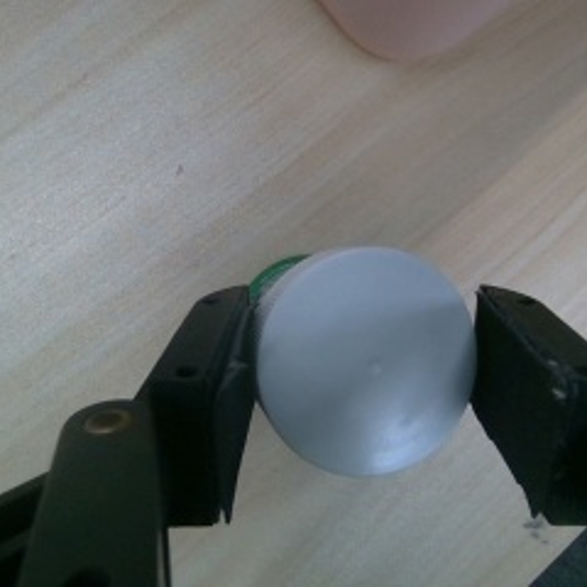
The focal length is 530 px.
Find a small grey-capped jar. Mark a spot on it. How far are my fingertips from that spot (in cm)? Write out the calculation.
Where the fingertips would meet: at (358, 328), depth ≈ 11.4 cm
Small grey-capped jar: at (363, 360), depth ≈ 8.4 cm
Forward = object depth - fingertip depth = 8.4 - 11.4 = -3.0 cm
Right of the fingertips ≈ -0.2 cm
Down from the fingertips ≈ 0.3 cm
Total distance = sqrt(forward^2 + right^2 + down^2) = sqrt((-3.0)^2 + (-0.2)^2 + 0.3^2) = 3.0 cm
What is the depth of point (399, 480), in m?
0.155
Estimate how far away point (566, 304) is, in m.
0.166
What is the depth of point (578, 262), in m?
0.166
